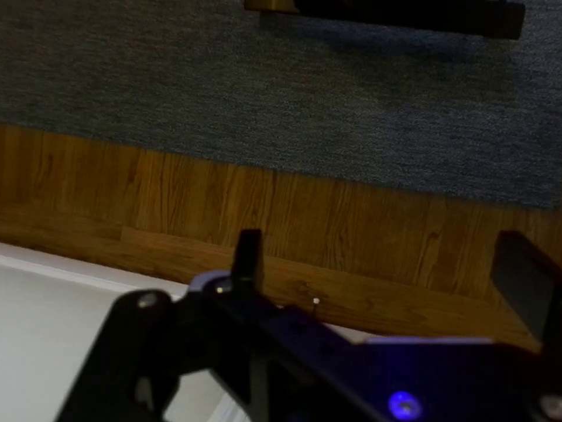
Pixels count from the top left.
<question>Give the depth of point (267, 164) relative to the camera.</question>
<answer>around 1328 mm</answer>
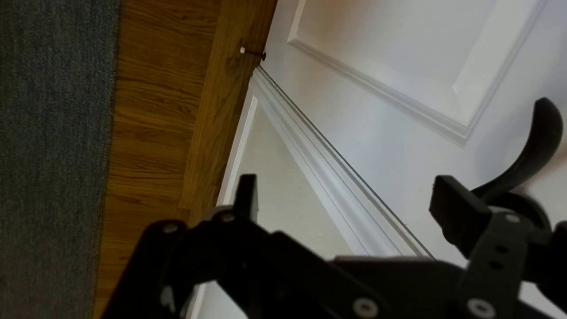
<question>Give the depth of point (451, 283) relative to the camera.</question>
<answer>around 86 mm</answer>
